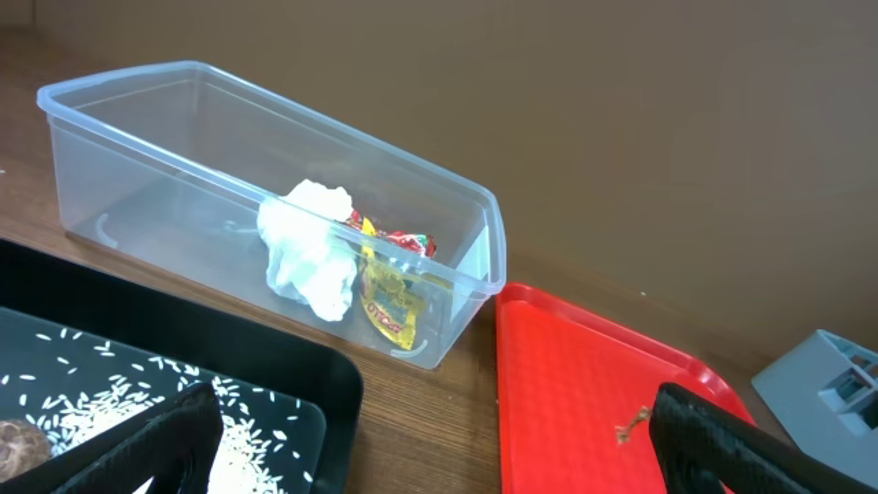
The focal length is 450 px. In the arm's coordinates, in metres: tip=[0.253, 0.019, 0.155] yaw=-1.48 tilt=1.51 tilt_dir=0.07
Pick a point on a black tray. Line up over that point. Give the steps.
Black tray: pixel (59, 294)
Going straight down, the gripper lands: below the picture
Gap right in the picture ≈ -0.165 m
Gap up in the picture ≈ 0.132 m
Picture right, in the arm's axes = (cos(yaw), sin(yaw)) = (cos(-1.48), sin(-1.48)) = (0.091, -0.996)
Picture up, in the arm's axes = (-sin(yaw), cos(yaw)) = (0.996, 0.091)
Move = gap right × picture right + gap up × picture up = -0.165 × (0.091, -0.996) + 0.132 × (0.996, 0.091) = (0.116, 0.176) m
Target = tip + move = (0.253, 0.019) + (0.116, 0.176) = (0.369, 0.195) m
Length of the move = √(0.116² + 0.176²) = 0.211 m
Lined up before moving (within 0.02 m)? 0.211 ≥ 0.02, so no
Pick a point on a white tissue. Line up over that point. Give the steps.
White tissue: pixel (312, 260)
Going straight down, the gripper lands: below the picture
Gap right in the picture ≈ -0.046 m
Gap up in the picture ≈ 0.190 m
Picture right, in the arm's axes = (cos(yaw), sin(yaw)) = (cos(-1.48), sin(-1.48)) = (0.091, -0.996)
Picture up, in the arm's axes = (-sin(yaw), cos(yaw)) = (0.996, 0.091)
Move = gap right × picture right + gap up × picture up = -0.046 × (0.091, -0.996) + 0.190 × (0.996, 0.091) = (0.185, 0.063) m
Target = tip + move = (0.253, 0.019) + (0.185, 0.063) = (0.438, 0.082) m
Length of the move = √(0.185² + 0.063²) = 0.195 m
Lined up before moving (within 0.02 m)? 0.195 ≥ 0.02, so no
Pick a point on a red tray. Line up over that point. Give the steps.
Red tray: pixel (583, 369)
Going straight down, the gripper lands: below the picture
Gap right in the picture ≈ 0.227 m
Gap up in the picture ≈ 0.250 m
Picture right, in the arm's axes = (cos(yaw), sin(yaw)) = (cos(-1.48), sin(-1.48)) = (0.091, -0.996)
Picture up, in the arm's axes = (-sin(yaw), cos(yaw)) = (0.996, 0.091)
Move = gap right × picture right + gap up × picture up = 0.227 × (0.091, -0.996) + 0.250 × (0.996, 0.091) = (0.270, -0.203) m
Target = tip + move = (0.253, 0.019) + (0.270, -0.203) = (0.523, -0.184) m
Length of the move = √(0.270² + (-0.203)²) = 0.338 m
Lined up before moving (within 0.02 m)? 0.338 ≥ 0.02, so no
